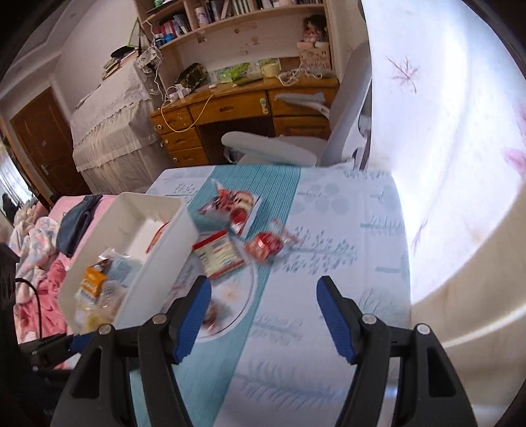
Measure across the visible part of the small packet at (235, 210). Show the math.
Actual size ≈ 8.5 cm
Endpoints: (212, 199), (254, 219)
Size in the image = sqrt((254 - 212)^2 + (219 - 199)^2) = 47 px
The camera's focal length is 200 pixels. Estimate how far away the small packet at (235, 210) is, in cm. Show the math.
Distance from the camera = focal length * actual size / size in the image = 200 * 8.5 / 47 = 36.2 cm
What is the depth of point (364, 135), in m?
0.509
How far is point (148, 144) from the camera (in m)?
1.237
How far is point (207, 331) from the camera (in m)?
0.263
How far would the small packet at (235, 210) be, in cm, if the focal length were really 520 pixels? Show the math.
Distance from the camera = focal length * actual size / size in the image = 520 * 8.5 / 47 = 94.0 cm
